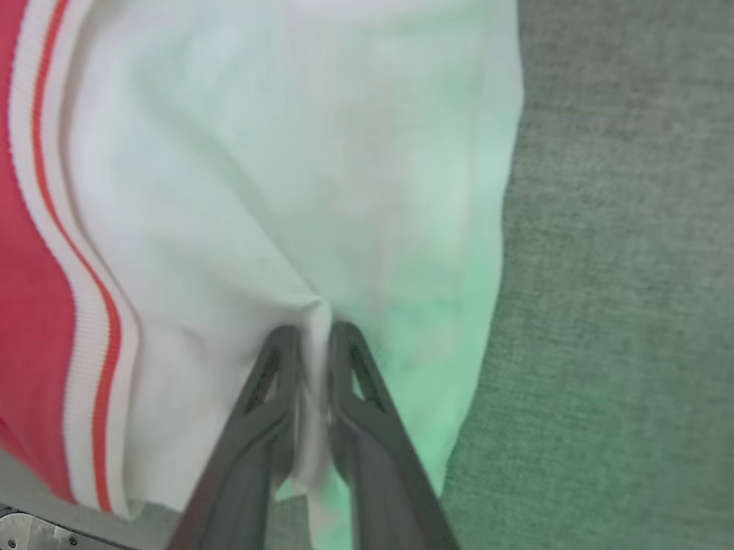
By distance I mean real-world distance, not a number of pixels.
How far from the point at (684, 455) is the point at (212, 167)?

roughly 11.6 cm

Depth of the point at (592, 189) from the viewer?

roughly 9.6 cm

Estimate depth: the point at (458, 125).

roughly 9.8 cm

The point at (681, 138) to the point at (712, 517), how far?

roughly 7.8 cm

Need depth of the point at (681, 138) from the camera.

roughly 9.3 cm

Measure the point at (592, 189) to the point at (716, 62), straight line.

roughly 2.9 cm

